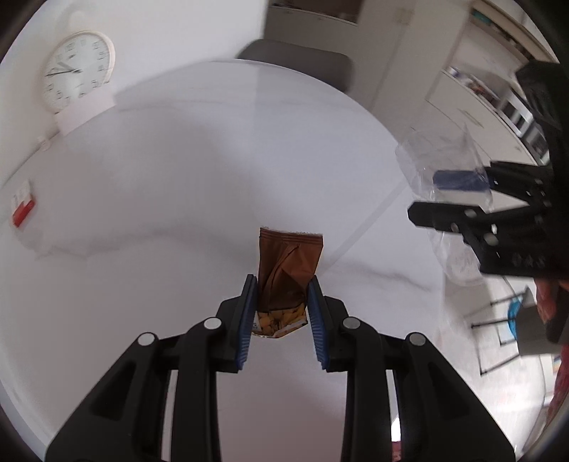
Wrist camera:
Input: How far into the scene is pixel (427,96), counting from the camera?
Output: approx. 113.2 cm
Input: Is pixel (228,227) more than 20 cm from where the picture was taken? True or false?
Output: true
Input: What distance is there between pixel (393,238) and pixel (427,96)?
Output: approx. 160.8 cm
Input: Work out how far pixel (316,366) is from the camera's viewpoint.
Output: approx. 21.1 cm
